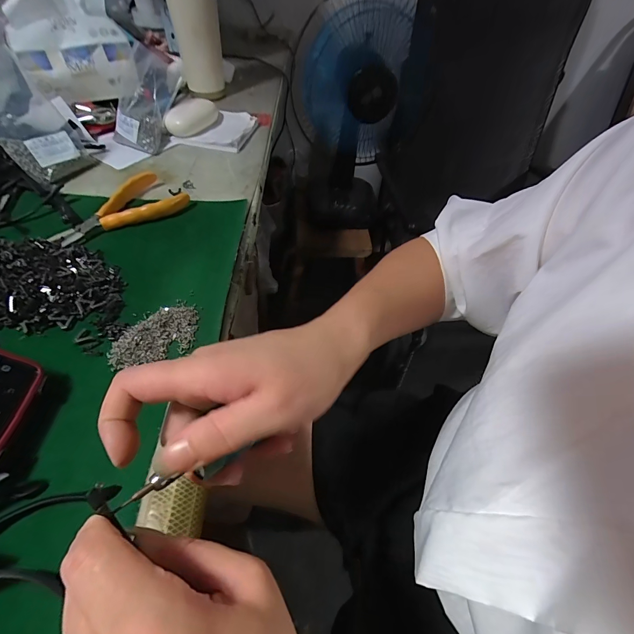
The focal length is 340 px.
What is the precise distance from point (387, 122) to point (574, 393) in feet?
3.142

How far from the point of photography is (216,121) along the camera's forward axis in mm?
554

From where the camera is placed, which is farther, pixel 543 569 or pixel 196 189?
pixel 196 189

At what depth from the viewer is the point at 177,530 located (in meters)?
0.203

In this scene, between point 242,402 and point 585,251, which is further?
point 585,251

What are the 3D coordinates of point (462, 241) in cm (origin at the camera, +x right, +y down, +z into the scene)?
(12.5, -6.5, 28.8)

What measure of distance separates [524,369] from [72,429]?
302 millimetres

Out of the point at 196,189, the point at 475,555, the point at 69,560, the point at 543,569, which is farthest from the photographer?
the point at 196,189

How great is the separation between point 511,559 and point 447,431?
0.150 m

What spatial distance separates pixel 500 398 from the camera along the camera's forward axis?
0.651ft

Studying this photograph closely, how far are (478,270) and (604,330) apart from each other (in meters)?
0.116

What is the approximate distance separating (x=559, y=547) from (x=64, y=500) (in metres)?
0.277

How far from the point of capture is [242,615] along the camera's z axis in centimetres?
12.5

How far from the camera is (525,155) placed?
126.0 centimetres

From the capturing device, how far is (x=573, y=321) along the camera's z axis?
179 millimetres

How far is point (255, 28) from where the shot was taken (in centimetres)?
97.1

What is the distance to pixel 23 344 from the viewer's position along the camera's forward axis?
27.5cm

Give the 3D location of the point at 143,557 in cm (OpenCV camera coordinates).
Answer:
(-6.4, 8.8, 12.3)

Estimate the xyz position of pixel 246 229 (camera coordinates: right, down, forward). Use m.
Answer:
(-0.082, -0.102, 0.391)

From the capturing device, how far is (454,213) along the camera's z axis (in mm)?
321

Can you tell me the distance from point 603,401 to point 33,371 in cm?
34.5

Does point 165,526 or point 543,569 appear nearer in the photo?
point 543,569

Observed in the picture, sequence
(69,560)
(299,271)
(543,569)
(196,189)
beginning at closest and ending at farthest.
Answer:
(69,560) < (543,569) < (196,189) < (299,271)
